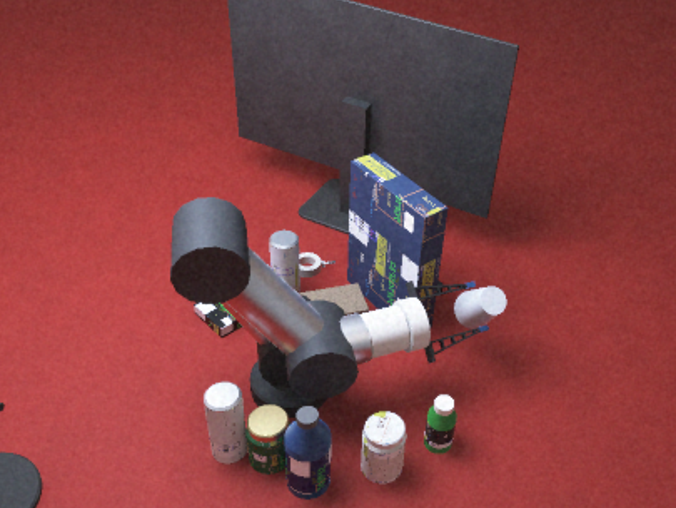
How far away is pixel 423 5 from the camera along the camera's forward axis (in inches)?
102.13

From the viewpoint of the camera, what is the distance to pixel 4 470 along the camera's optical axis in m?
1.102

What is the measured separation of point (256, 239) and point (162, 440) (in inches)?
19.94

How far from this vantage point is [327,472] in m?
1.056

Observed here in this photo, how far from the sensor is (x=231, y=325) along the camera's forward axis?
1.316 meters

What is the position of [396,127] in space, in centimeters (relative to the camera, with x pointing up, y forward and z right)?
(25.3, 142.9, 12.0)

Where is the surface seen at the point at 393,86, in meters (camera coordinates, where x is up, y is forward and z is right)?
(0.324, 1.378, 0.109)

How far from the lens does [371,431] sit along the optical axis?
103.8cm

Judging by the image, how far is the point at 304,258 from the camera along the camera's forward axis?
146.9cm

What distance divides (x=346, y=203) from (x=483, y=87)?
1.405 feet

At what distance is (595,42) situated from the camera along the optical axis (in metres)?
2.408

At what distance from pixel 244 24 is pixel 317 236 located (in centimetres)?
45.3

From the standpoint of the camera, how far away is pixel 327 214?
5.220ft
